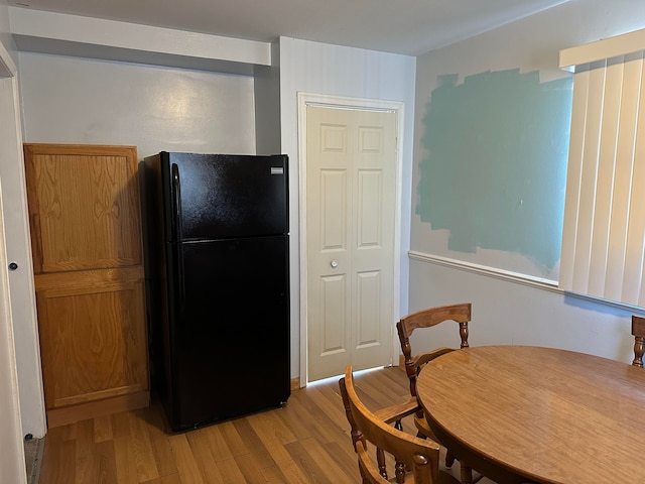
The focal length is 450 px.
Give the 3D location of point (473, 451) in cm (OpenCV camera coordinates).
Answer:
(41, 57, 120)

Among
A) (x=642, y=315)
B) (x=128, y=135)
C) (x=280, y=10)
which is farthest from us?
(x=128, y=135)

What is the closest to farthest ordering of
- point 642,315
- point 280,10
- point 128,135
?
point 642,315 → point 280,10 → point 128,135

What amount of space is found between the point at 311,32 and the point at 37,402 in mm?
2703

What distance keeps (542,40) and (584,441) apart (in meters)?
2.05

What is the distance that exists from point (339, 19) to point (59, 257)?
211 centimetres

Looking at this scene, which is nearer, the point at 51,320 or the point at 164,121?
the point at 51,320

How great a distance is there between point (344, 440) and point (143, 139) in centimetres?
231

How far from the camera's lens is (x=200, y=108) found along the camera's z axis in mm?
3150

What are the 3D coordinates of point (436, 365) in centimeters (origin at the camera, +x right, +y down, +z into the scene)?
(45, 48, 174)

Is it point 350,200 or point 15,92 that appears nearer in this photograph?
point 15,92

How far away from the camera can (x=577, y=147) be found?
2.17 meters

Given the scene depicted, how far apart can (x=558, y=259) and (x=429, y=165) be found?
45.9 inches

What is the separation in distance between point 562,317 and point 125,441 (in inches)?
98.8

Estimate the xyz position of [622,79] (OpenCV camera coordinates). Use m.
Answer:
(1.32, -0.72, 1.96)

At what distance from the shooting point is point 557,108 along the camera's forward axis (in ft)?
7.61

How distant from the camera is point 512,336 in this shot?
105 inches

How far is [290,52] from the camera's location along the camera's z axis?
2.87 m

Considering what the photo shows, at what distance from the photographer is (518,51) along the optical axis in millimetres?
2518

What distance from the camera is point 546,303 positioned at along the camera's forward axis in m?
2.44

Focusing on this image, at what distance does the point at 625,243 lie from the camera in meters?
2.01

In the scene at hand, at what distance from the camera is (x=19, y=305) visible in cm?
240

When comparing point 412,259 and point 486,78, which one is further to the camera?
point 412,259
